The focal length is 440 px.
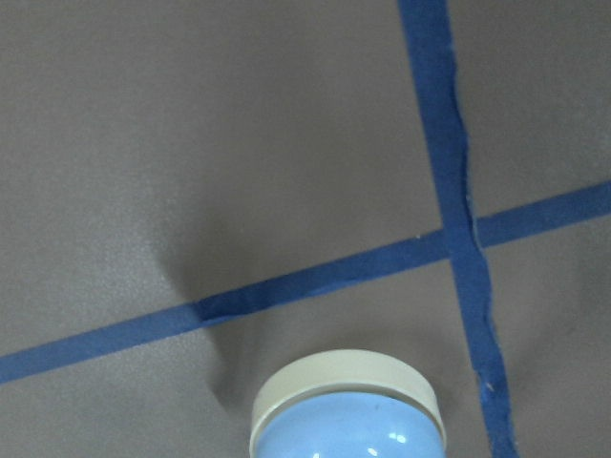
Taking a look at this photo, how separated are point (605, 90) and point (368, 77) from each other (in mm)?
60

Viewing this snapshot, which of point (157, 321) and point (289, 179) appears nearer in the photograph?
point (289, 179)

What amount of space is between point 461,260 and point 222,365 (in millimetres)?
86

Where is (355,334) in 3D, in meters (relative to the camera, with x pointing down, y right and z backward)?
(0.034, 0.016, -0.146)

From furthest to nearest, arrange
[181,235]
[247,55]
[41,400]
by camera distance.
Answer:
1. [41,400]
2. [181,235]
3. [247,55]

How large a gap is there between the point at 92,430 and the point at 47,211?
0.09 meters

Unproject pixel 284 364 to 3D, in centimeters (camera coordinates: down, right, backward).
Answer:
(4.5, -0.7, -15.1)

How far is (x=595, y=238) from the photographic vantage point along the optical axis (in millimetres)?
131

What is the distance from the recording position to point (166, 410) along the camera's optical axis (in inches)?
6.34

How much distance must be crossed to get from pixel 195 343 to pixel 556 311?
0.388 feet

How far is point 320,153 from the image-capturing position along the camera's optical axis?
0.12 m

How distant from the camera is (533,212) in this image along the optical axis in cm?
12.8

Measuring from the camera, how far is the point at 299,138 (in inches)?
4.52

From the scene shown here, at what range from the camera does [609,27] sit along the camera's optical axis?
0.10m

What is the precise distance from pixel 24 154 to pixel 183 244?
0.05 meters

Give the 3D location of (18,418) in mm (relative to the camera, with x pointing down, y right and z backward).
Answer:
(69, -105, -162)

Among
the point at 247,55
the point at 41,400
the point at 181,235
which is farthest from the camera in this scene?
the point at 41,400

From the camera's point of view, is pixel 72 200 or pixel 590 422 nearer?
pixel 72 200

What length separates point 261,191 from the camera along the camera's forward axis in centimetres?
12.1

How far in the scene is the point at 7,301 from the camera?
0.14 meters

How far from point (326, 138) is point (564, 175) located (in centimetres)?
6.7

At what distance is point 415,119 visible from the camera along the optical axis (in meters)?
0.12

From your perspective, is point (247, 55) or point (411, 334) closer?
point (247, 55)
